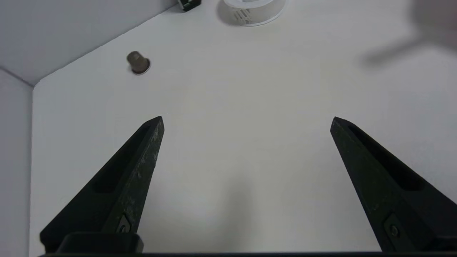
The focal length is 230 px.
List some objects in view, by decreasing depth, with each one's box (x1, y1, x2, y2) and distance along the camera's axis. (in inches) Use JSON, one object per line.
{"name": "brown metal knob", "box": [127, 51, 150, 75], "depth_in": 15.1}
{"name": "black plastic part", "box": [331, 117, 457, 252], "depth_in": 2.8}
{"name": "black plastic part", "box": [40, 116, 164, 253], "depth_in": 2.8}
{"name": "black plastic part", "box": [57, 232, 144, 254], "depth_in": 2.2}

